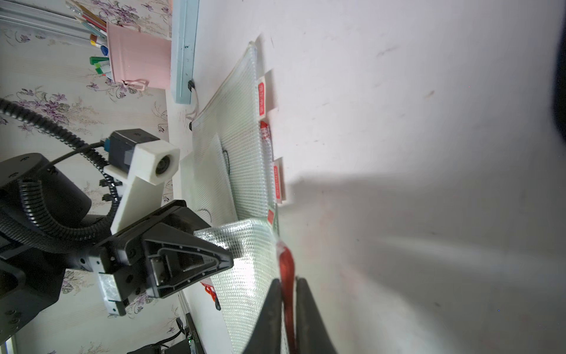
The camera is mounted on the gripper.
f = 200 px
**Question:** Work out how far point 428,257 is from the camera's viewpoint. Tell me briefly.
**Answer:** Looking through the camera, point 428,257 is about 78 mm away.

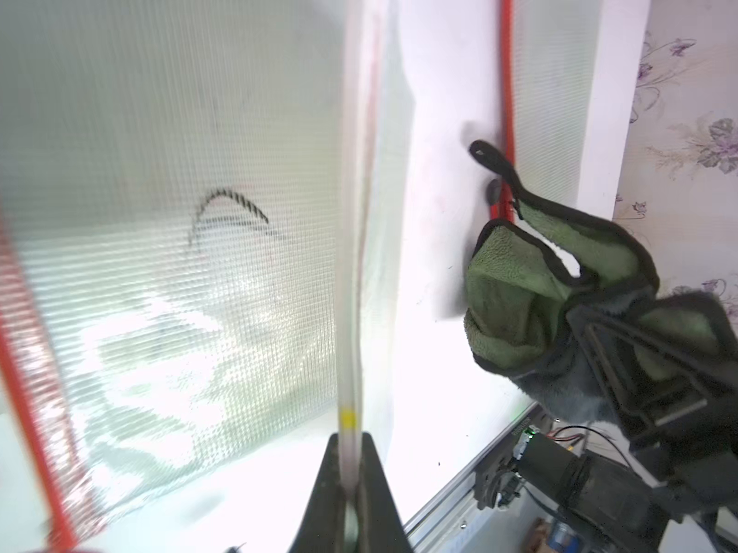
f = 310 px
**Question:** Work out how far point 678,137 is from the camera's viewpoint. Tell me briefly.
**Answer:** Looking through the camera, point 678,137 is about 520 mm away.

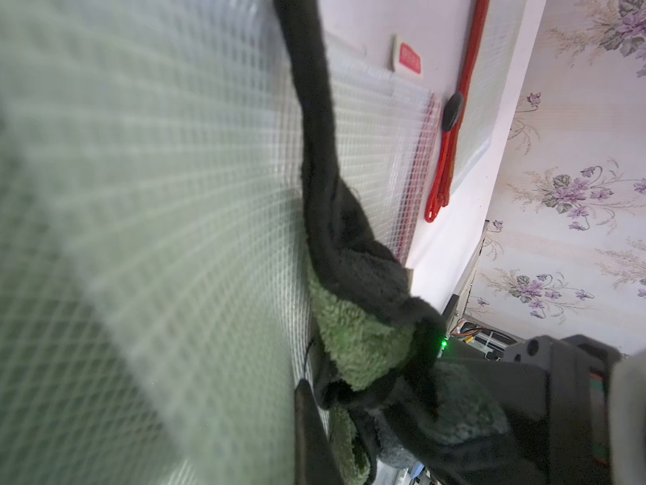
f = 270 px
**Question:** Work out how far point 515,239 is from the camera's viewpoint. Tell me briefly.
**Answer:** Looking through the camera, point 515,239 is about 641 mm away.

